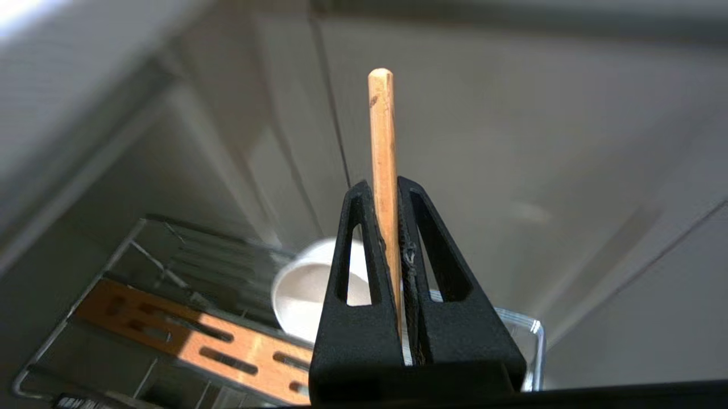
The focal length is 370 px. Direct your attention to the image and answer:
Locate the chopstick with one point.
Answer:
(384,142)

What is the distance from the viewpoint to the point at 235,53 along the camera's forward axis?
1.036 ft

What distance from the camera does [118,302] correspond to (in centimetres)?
38.5

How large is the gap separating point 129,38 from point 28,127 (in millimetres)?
66

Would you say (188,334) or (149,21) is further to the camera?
(188,334)

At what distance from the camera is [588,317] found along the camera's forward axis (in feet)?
1.559

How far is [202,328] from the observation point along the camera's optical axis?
1.164 feet

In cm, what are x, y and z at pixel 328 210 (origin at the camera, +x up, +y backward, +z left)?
(-0.1, -50.7, 4.7)

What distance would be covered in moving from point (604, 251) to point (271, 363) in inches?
13.29

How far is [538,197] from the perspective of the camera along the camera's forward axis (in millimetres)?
345

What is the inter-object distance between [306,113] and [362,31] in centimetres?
11.6

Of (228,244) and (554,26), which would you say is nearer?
(554,26)

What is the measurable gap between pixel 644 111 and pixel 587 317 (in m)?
0.323

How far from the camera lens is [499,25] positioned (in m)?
0.234

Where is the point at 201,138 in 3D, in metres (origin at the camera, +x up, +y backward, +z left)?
(0.063, -0.326, 0.142)

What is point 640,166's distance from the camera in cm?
27.9

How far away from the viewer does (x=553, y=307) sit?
1.604 feet

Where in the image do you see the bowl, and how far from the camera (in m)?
(301, 298), 0.382 m

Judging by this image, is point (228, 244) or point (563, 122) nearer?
point (563, 122)
